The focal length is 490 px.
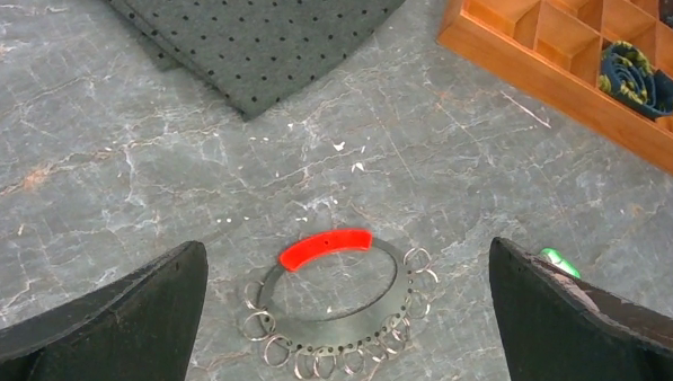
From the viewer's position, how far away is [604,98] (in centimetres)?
50.3

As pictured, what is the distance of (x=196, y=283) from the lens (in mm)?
139

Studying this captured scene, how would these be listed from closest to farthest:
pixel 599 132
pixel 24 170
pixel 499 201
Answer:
pixel 24 170, pixel 499 201, pixel 599 132

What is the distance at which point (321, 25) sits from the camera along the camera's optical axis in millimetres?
439

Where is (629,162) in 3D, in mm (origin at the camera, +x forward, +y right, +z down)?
(555, 343, -32)

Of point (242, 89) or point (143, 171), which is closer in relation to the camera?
point (143, 171)

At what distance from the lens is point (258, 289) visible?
36.6 cm

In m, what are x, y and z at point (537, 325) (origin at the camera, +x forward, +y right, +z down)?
(0.108, 0.045, 0.030)

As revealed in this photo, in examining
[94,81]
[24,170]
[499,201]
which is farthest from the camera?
[499,201]

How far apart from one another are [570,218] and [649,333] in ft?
1.514

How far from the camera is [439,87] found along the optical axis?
1.620ft

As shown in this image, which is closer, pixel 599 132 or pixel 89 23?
pixel 89 23

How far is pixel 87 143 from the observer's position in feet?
1.184

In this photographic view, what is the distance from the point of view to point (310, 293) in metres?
0.378

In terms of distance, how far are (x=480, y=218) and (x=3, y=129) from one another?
39.1cm

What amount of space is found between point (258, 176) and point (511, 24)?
35.8 cm

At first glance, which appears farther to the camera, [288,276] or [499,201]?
[499,201]

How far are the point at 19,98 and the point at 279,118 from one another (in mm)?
190

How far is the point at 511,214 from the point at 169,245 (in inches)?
12.31

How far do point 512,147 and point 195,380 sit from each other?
36.9cm

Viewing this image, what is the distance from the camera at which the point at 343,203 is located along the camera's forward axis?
0.413 metres

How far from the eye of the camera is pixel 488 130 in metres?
0.496

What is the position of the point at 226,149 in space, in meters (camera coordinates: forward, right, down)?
(0.395, -0.088, -0.033)
